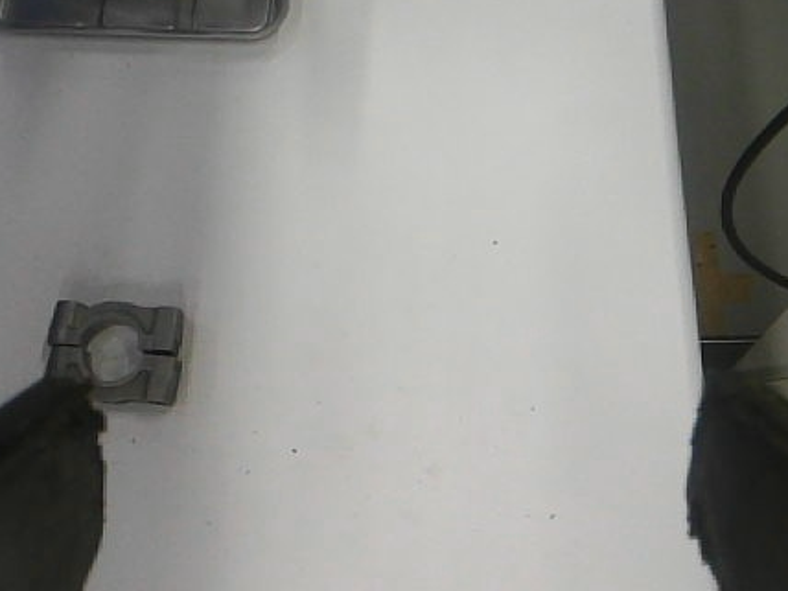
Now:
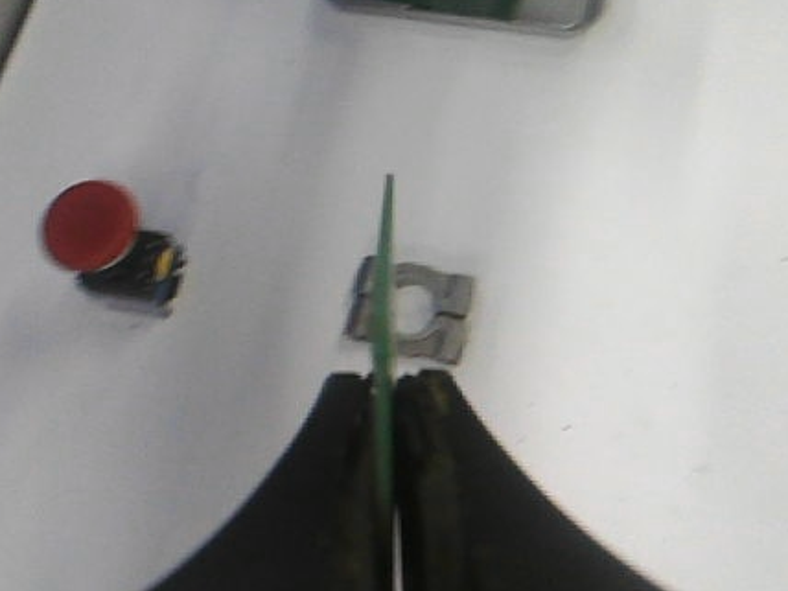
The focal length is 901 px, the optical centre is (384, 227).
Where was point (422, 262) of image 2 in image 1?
[124, 299]
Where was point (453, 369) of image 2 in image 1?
[166, 408]
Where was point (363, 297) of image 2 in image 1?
[57, 346]
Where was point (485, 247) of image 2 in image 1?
[190, 272]
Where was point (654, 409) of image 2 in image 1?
[375, 413]
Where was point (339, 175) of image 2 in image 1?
[24, 217]
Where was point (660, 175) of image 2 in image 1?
[360, 173]
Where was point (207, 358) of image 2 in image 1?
out of view
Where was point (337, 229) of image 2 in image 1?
[27, 276]
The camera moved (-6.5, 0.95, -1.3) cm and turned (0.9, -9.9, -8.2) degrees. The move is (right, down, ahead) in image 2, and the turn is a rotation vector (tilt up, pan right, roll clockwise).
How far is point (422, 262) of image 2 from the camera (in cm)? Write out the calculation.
Match in image 1: (124, 299)
Lens distortion: small
Corrected for the turn = (124, 299) rotated by (-0.9, 9.9, 8.2) degrees = (277, 285)
Shift in x = 277 - 422 = -145 px
Pixels from centre = 277 - 384 = -107 px
Depth = (focal length * move right - pixels from centre * move ahead) / shift = (901 * (-6.5) - (-107) * (-1.3)) / (-145) = (-5856.5 - 139.1) / (-145) = -5995.6 / (-145) = 41.3 cm
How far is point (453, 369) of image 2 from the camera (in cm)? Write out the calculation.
Match in image 1: (166, 408)
Lens distortion: small
Corrected for the turn = (166, 408) rotated by (-0.9, 9.9, 8.2) degrees = (301, 396)
Shift in x = 301 - 453 = -152 px
Pixels from centre = 301 - 384 = -83 px
Depth = (focal length * move right - pixels from centre * move ahead) / shift = (901 * (-6.5) - (-83) * (-1.3)) / (-152) = (-5856.5 - 107.9) / (-152) = -5964.4 / (-152) = 39.2 cm
